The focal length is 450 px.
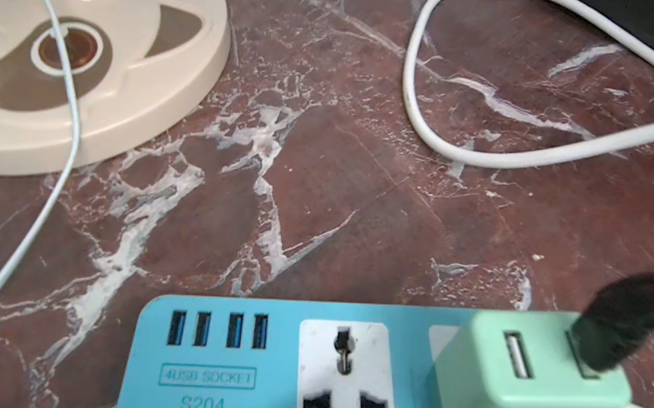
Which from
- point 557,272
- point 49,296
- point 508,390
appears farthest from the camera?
point 557,272

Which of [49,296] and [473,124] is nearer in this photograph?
[49,296]

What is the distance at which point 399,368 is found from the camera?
16.6 centimetres

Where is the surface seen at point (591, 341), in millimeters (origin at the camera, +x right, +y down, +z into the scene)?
(67, 33, 118)

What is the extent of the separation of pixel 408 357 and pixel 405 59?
20.9 cm

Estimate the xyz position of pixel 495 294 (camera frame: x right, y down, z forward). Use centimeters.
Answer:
(8.1, 4.1, 22.1)

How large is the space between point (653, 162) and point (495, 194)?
108mm

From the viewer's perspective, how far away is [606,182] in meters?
0.27

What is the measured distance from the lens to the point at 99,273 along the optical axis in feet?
0.68

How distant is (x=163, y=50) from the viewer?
26.6 cm

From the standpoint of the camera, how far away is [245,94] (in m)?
0.28

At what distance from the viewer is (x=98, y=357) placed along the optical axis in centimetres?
18.8

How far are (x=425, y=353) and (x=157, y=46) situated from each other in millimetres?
222

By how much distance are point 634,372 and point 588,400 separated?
0.11 metres

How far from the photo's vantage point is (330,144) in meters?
0.27

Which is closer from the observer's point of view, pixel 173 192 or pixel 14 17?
pixel 173 192

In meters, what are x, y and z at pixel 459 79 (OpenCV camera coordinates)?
(0.089, -0.080, 0.309)

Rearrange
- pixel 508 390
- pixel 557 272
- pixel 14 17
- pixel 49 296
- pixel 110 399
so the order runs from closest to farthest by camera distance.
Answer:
pixel 508 390
pixel 110 399
pixel 49 296
pixel 557 272
pixel 14 17

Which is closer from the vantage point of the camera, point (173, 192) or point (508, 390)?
point (508, 390)

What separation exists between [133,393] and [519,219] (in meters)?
0.20

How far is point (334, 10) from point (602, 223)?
22.7cm

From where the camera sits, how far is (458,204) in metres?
0.25

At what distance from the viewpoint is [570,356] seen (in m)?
0.12
